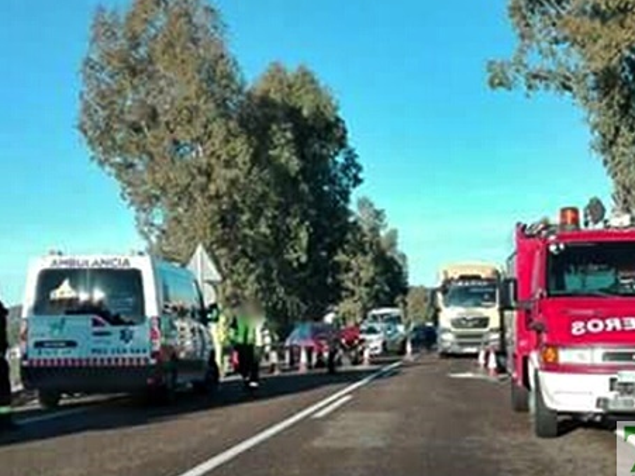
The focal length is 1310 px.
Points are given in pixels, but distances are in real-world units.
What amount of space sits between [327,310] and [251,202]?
920 inches

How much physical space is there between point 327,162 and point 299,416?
4651 centimetres

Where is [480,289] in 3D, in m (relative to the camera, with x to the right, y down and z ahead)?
(5.13, 1.62, 41.31)

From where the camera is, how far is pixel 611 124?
35.3 meters

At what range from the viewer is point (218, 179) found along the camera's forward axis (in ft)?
138

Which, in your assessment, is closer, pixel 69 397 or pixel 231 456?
pixel 231 456

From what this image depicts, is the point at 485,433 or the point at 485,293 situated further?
the point at 485,293

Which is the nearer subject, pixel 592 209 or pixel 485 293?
pixel 592 209

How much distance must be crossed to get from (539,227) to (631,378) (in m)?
4.29

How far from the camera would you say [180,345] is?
66.5 feet

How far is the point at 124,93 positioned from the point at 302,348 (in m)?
11.2

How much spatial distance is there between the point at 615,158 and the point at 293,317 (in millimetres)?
26802

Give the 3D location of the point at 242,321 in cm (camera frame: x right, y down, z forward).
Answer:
(-148, 166, 2580)

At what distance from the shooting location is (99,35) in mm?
42335

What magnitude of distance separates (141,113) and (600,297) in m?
30.0

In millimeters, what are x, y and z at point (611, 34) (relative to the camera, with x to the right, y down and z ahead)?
(6455, -4468, 28980)

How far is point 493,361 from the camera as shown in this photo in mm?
31137

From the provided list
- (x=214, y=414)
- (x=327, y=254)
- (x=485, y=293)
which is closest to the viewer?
(x=214, y=414)

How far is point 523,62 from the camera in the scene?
117ft

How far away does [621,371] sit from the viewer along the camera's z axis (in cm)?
1284

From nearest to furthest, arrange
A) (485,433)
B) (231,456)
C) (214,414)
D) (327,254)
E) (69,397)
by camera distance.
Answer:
(231,456)
(485,433)
(214,414)
(69,397)
(327,254)

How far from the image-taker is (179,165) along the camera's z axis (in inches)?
1643

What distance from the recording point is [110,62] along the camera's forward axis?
4188 cm
